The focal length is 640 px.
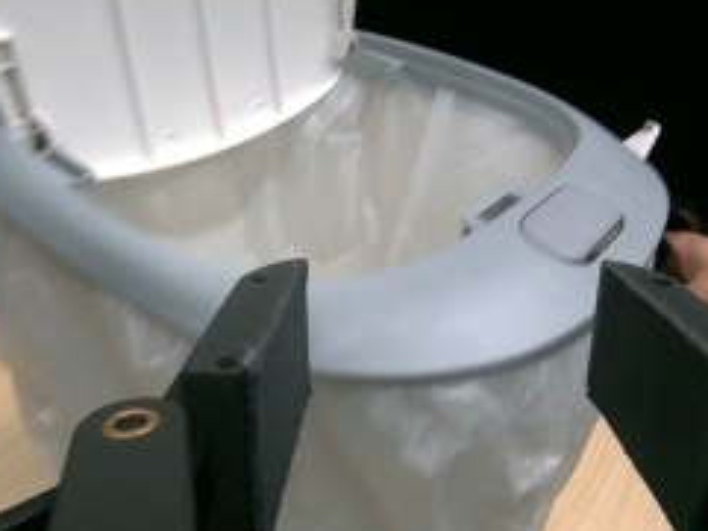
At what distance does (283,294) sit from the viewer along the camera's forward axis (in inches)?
3.65

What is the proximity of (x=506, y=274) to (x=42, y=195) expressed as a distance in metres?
0.12

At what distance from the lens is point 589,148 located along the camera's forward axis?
216mm

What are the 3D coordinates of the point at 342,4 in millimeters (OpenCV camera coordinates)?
(-5, -118, 288)

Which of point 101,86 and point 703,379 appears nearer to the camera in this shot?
point 703,379

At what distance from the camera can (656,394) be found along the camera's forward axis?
0.08 m

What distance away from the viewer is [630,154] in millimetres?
223

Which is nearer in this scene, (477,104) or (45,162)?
(45,162)

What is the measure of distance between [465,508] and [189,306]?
7.7 centimetres

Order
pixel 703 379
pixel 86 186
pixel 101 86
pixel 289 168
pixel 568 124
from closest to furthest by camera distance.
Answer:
pixel 703 379, pixel 86 186, pixel 101 86, pixel 568 124, pixel 289 168

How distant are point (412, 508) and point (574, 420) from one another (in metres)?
0.05

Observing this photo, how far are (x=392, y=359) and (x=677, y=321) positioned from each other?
0.213 feet

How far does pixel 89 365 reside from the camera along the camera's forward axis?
0.559ft

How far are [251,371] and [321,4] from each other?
0.790 feet

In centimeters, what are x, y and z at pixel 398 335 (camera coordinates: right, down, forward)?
(1.0, 1.5, 13.7)

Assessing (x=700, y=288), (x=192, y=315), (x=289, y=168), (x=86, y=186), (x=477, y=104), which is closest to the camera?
(x=192, y=315)

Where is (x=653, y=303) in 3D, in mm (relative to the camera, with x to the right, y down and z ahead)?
(41, 5, 84)

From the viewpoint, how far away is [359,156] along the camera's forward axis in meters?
0.30

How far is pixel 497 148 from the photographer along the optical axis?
263 millimetres

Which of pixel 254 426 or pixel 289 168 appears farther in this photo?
pixel 289 168

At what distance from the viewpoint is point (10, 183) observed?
175mm

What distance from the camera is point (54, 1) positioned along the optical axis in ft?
0.63

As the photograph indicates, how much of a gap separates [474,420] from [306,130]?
19.4 centimetres
